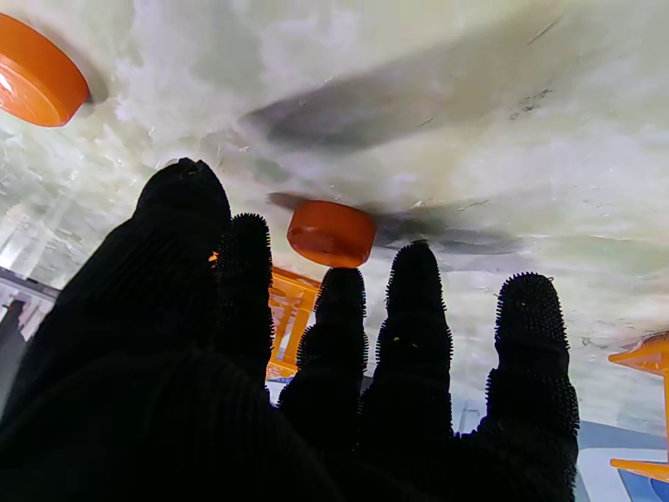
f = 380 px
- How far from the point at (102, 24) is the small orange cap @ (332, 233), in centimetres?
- I get 9.1 cm.
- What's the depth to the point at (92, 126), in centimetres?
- Its depth is about 13.7 cm.
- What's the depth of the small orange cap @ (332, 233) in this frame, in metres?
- Approximately 0.139 m.
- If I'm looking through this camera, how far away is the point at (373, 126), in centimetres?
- Maybe 10.1 cm.
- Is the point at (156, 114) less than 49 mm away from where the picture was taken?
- no
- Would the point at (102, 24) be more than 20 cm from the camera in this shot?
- no
